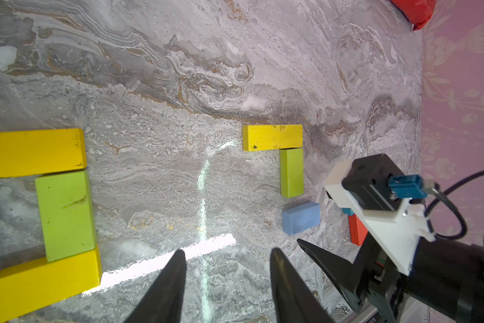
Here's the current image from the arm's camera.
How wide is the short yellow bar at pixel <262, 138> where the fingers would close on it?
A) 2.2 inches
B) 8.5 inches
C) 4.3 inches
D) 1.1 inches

D) 1.1 inches

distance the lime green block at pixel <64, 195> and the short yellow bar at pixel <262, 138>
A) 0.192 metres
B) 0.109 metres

A) 0.192 metres

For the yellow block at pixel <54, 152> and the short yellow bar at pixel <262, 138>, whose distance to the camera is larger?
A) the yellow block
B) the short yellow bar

B) the short yellow bar

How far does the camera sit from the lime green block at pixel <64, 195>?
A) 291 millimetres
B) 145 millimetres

B) 145 millimetres

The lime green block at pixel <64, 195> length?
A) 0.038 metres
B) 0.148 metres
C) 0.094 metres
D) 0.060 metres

D) 0.060 metres

